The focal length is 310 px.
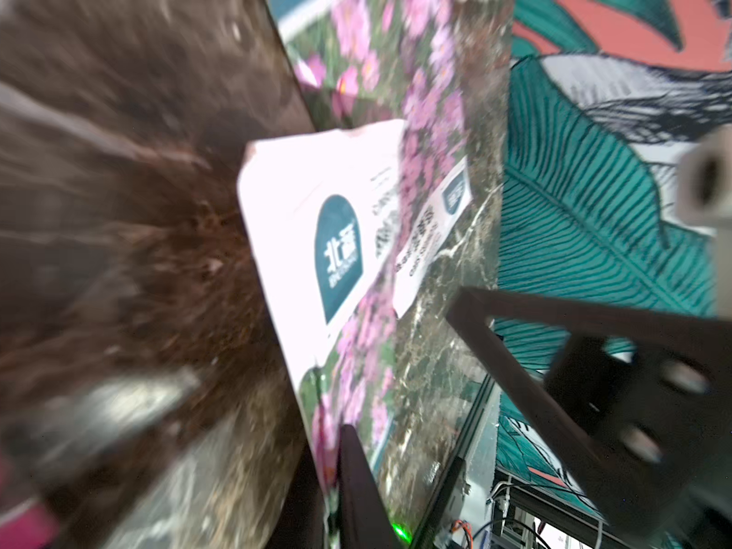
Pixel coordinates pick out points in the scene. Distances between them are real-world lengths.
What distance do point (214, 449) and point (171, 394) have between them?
0.086 ft

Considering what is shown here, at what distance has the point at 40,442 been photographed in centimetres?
5.7

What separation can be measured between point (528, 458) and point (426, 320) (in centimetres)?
51.5

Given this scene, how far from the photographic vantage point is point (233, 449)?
0.100 m

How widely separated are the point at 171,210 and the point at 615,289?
490 millimetres

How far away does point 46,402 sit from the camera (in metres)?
0.057

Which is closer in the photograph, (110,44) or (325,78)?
(110,44)

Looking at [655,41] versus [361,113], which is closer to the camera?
[361,113]

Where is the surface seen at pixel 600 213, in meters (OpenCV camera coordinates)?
(0.267, -0.066, 0.390)

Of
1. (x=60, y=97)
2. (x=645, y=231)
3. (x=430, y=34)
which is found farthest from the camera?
(x=645, y=231)

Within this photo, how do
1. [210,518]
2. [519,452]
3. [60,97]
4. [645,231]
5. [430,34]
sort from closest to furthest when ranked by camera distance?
[60,97], [210,518], [430,34], [645,231], [519,452]

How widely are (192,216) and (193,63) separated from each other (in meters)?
0.035

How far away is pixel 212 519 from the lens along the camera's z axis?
9.7 centimetres

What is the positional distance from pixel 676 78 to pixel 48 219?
18.38 inches

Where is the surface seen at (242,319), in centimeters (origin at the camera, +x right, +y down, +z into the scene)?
(-4.0, 1.3, 9.5)

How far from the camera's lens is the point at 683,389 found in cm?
8.8

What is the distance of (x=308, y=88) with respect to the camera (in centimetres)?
10.2

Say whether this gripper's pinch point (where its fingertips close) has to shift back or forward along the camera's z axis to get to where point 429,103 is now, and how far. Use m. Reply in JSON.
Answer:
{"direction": "forward", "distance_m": 0.070}

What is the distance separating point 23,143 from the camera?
49mm

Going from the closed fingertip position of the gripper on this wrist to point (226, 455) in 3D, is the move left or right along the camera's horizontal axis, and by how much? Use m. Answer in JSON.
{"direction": "left", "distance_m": 0.035}

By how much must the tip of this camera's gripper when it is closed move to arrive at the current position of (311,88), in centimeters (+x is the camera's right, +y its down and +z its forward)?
(-0.7, -10.8, 0.7)

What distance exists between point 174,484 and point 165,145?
0.088 m

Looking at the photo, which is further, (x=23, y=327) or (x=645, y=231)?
(x=645, y=231)

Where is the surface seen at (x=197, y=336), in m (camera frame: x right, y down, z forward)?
(-0.048, 0.016, 0.083)

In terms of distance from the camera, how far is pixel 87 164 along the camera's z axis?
57 millimetres

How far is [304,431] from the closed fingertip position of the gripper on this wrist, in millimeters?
42

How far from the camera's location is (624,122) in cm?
34.7
